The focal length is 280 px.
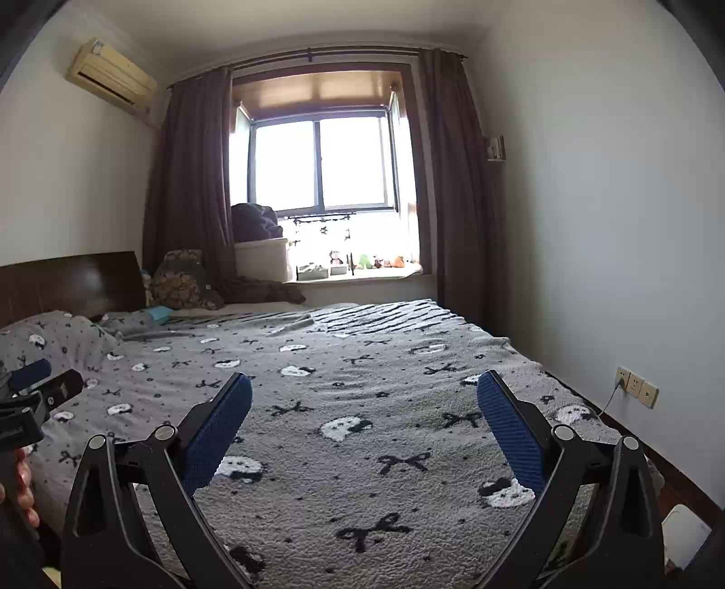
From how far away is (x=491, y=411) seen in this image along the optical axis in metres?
0.098

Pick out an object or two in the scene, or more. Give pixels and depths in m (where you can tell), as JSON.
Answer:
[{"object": "window", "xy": [320, 163]}, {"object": "sill", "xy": [363, 272]}, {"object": "blanket", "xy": [363, 476], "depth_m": 0.356}]

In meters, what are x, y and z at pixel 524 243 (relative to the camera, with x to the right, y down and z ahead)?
(1.040, -0.350, 1.538)

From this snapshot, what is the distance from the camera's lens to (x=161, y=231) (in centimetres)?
167.4

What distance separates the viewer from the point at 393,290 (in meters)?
1.909

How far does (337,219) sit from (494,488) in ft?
6.666

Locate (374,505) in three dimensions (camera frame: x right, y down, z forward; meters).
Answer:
(0.018, 0.276, 0.297)

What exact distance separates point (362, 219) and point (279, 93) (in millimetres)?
1492

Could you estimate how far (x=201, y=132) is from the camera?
5.059 feet

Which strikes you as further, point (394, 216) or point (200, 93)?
point (394, 216)

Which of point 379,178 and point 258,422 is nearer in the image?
point 258,422

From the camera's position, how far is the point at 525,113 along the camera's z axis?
121.0 centimetres

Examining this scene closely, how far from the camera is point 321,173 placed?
246.5 cm

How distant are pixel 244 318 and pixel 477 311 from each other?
147.6cm

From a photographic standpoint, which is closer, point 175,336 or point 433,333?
point 433,333

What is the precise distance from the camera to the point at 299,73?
1655 mm

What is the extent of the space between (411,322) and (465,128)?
1483 millimetres

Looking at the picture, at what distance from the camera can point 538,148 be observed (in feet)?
3.965
